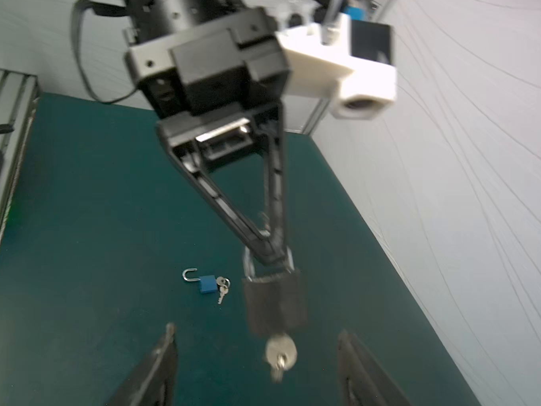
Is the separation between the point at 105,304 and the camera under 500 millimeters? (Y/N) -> Y.
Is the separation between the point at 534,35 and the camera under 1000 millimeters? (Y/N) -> Y.
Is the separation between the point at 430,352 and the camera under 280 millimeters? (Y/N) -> N.
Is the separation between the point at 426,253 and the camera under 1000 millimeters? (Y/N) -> Y.
